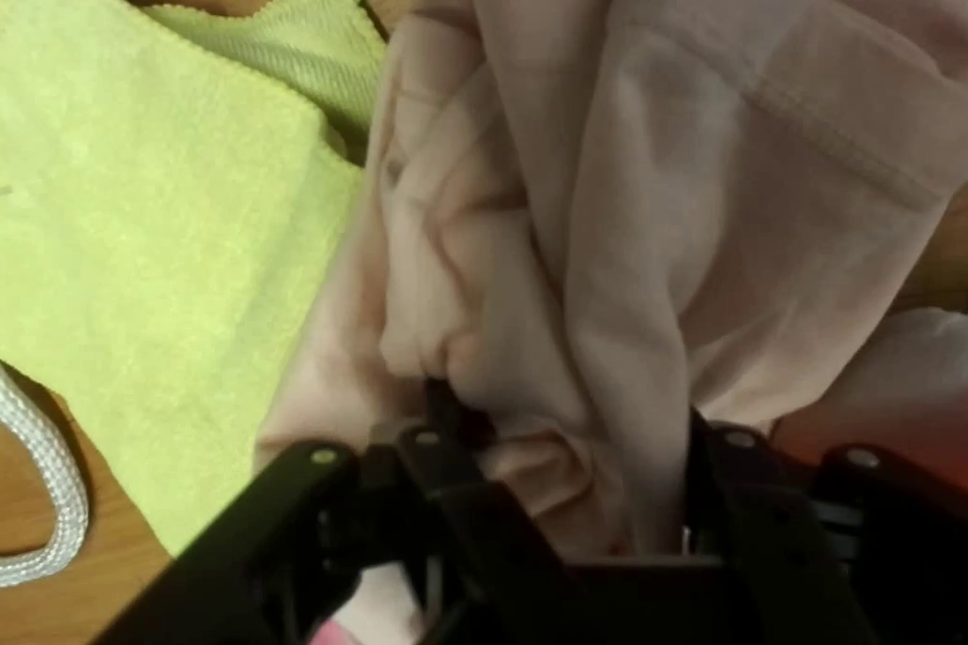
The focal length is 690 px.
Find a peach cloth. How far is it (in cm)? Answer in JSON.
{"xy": [637, 241], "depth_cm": 12.8}
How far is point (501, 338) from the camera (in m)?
0.14
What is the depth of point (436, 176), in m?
0.15
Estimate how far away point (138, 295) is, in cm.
21.5
